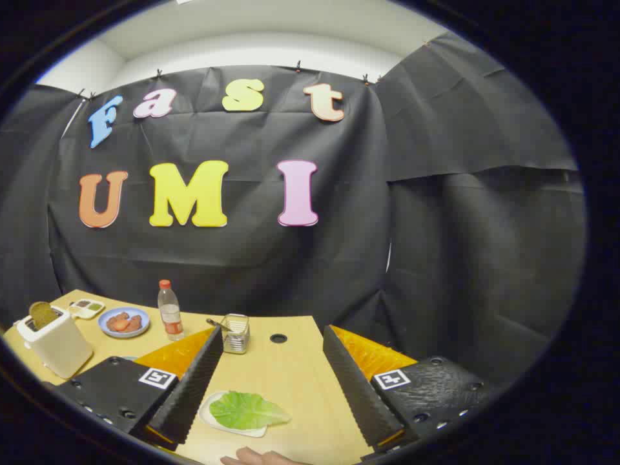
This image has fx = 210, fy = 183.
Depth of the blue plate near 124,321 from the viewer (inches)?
16.3 in
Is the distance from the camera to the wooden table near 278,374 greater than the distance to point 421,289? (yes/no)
no
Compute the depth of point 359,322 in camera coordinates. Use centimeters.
89.7 cm
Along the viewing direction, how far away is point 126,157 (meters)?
0.617 m
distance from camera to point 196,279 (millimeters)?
767 mm
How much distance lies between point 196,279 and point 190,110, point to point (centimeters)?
90.4 cm
